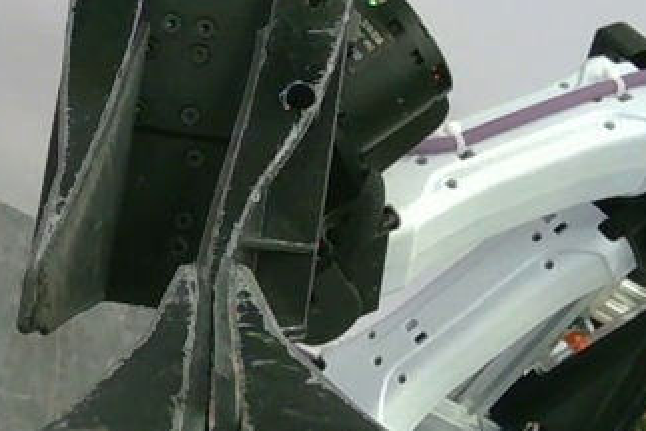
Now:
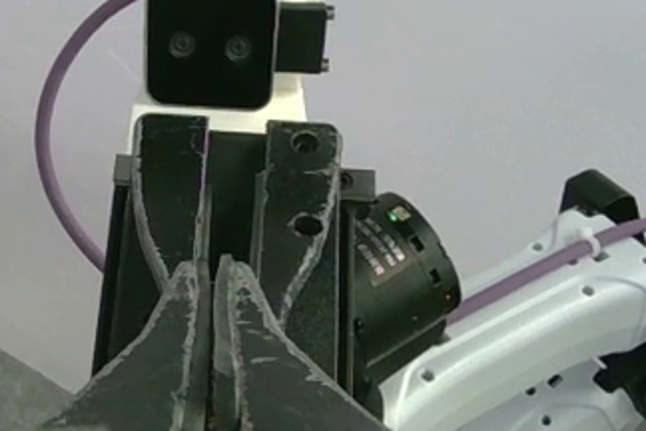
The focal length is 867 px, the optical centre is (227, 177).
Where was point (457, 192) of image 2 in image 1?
[450, 21]
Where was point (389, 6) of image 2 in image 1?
out of view
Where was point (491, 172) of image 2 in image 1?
out of view
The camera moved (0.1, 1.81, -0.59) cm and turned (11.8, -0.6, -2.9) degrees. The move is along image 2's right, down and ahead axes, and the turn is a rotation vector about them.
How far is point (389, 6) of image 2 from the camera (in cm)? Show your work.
Match in image 1: out of view, so can't triangulate
Estimated depth ≈ 72.7 cm
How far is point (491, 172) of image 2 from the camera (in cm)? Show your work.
Match in image 1: out of view, so can't triangulate
Estimated depth ≈ 75.4 cm
